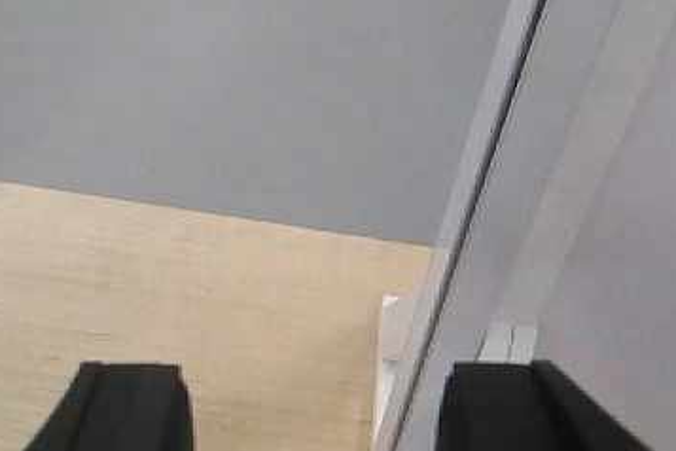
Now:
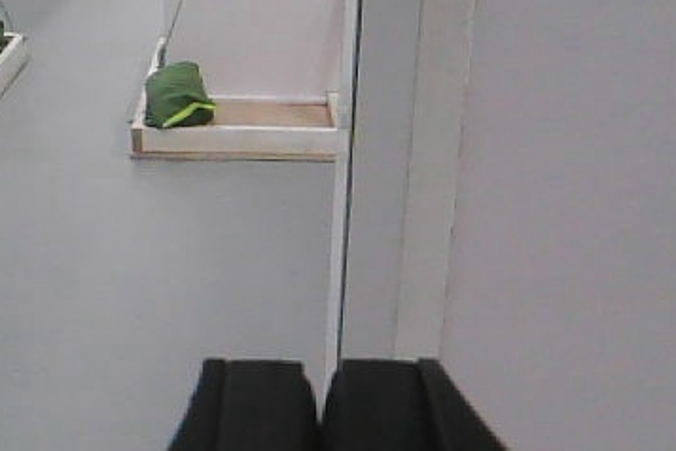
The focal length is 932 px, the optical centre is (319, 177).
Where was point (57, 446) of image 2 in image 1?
[172, 117]
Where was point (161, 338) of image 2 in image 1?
[281, 22]
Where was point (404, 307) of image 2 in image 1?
[562, 175]
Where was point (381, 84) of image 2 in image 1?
out of view
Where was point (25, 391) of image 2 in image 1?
[145, 55]
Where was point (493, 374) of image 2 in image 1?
[639, 248]
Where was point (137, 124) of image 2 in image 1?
out of view
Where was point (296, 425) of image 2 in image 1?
on the gripper
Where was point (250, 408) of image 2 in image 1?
on the gripper
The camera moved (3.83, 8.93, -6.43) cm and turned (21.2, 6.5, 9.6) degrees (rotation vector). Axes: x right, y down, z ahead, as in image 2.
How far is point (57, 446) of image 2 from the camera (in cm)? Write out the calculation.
In image 1: (172, 117)
Lens distortion: small
Without the rotation = (172, 117) rotated by (-21.2, -6.5, -9.6) degrees = (72, 511)
Parallax in y = 511 − 446 = 65 px
Pixels from centre = 511 − 177 = 334 px
Depth = (focal length × move down − pixels from centre × move ahead) ÷ parallax = (932 × 8.93 − 334 × (-6.43)) ÷ 65 = (8322.76 − (-2147.62)) ÷ 65 = 10470.38 ÷ 65 = 161.1 cm
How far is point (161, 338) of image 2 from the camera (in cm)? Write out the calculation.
In image 1: (281, 22)
Lens distortion: small
Without the rotation = (281, 22) rotated by (-21.2, -6.5, -9.6) degrees = (176, 388)
Parallax in y = 388 − 338 = 50 px
Pixels from centre = 388 − 177 = 211 px
Depth = (focal length × move down − pixels from centre × move ahead) ÷ parallax = (932 × 8.93 − 211 × (-6.43)) ÷ 50 = (8322.76 − (-1356.73)) ÷ 50 = 9679.49 ÷ 50 = 193.6 cm
